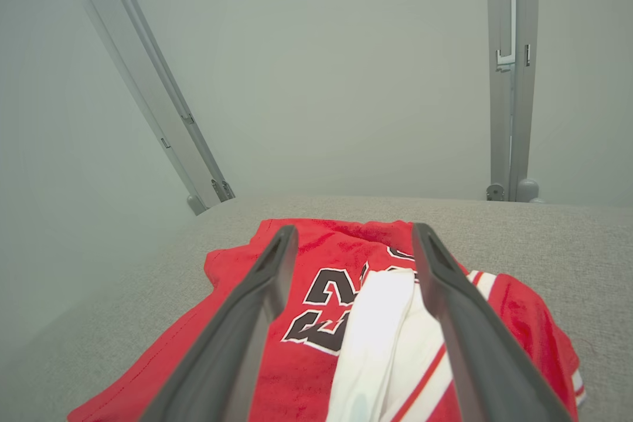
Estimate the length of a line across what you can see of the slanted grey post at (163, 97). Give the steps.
Real size: about 13.9 cm
Endpoints: (141, 109), (179, 89)
Size in the image = sqrt((179 - 141)^2 + (109 - 89)^2) = 43 px
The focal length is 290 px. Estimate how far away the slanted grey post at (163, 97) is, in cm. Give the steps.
Distance from the camera = focal length * real size / size in the image = 290 * 13.9 / 43 = 93.7 cm
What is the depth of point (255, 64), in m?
0.769
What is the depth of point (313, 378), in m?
0.202
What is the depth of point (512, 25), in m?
0.478
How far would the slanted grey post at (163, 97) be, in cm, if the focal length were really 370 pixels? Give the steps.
Distance from the camera = focal length * real size / size in the image = 370 * 13.9 / 43 = 119.6 cm
